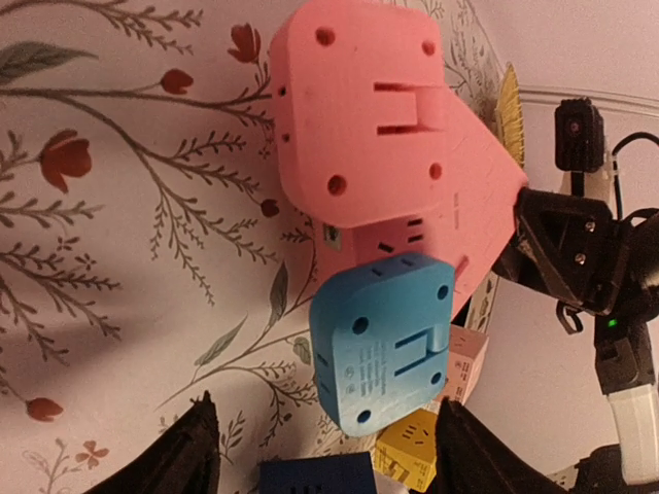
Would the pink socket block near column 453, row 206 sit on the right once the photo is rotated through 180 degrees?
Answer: no
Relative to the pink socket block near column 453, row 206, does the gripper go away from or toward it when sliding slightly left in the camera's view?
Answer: away from
